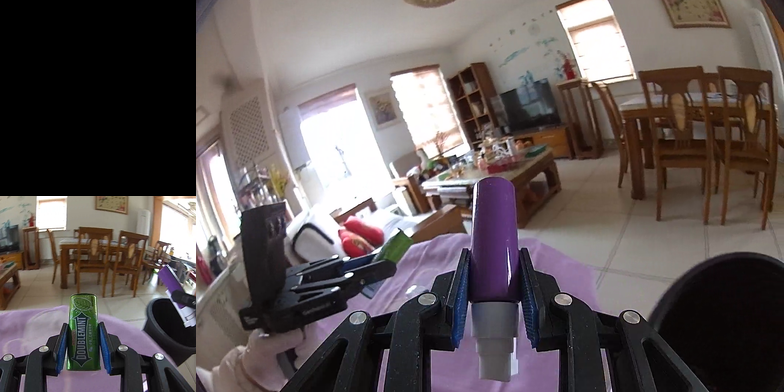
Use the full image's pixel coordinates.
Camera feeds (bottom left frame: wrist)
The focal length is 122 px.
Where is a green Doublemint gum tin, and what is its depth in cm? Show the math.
Position in the image: (82, 332)
Edge pixels: (69, 332), (98, 332)
Apparent size = 98 - 69 = 29 px
Physical size ≈ 2.7 cm
Distance from the camera = focal length * physical size / apparent size = 122 * 2.7 / 29 = 11.4 cm
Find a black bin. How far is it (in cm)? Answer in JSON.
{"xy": [176, 332], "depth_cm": 44.0}
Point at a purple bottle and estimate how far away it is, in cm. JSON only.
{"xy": [171, 283], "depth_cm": 15.4}
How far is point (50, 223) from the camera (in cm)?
297.8
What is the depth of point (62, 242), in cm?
176.5
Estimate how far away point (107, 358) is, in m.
0.074
